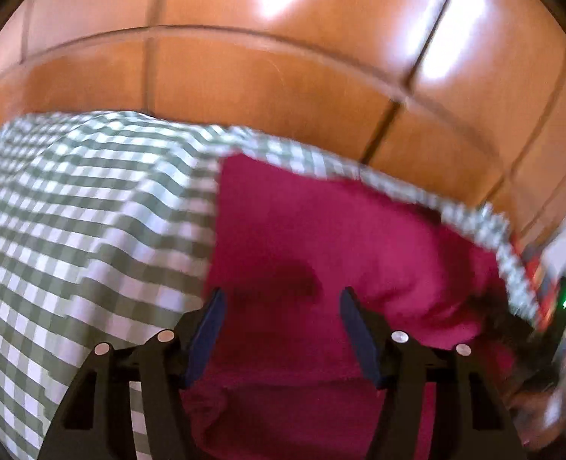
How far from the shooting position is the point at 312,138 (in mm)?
351

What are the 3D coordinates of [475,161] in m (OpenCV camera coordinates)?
(0.408, -0.147, 0.352)

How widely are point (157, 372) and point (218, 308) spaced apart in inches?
1.86

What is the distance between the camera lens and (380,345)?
0.231 feet

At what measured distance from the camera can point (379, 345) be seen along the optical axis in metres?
0.071

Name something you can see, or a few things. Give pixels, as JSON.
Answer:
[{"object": "garment", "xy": [319, 238]}]

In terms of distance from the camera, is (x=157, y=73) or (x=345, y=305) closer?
(x=345, y=305)

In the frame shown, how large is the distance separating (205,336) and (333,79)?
34.0 cm

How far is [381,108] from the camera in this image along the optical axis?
305mm

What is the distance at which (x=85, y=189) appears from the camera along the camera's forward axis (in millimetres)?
162

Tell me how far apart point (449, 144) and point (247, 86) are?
37.1 centimetres

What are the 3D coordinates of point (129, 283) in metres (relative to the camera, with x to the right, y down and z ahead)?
(-0.100, 0.034, 0.125)

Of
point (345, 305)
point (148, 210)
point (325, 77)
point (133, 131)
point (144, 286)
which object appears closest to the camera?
point (345, 305)

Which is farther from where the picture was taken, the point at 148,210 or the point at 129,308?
the point at 148,210

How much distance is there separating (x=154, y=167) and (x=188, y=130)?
3.60 inches

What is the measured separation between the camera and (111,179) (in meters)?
0.178

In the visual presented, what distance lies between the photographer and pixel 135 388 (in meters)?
0.089

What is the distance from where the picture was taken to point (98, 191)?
0.544ft
